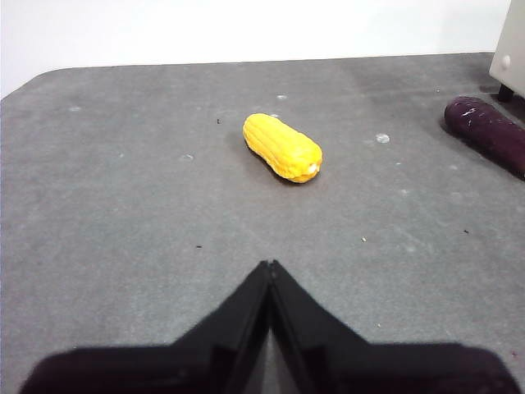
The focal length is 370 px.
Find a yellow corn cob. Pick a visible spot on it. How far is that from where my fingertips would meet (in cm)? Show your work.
Where the fingertips would meet: at (271, 287), depth ≈ 12.3 cm
Yellow corn cob: at (282, 148), depth ≈ 35.9 cm
Forward = object depth - fingertip depth = 35.9 - 12.3 = 23.6 cm
Right of the fingertips ≈ 1.2 cm
Down from the fingertips ≈ -7.8 cm
Total distance = sqrt(forward^2 + right^2 + down^2) = sqrt(23.6^2 + 1.2^2 + (-7.8)^2) = 24.9 cm
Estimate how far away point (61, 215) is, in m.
0.335
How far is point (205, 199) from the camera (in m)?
0.353
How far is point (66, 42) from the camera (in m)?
0.683
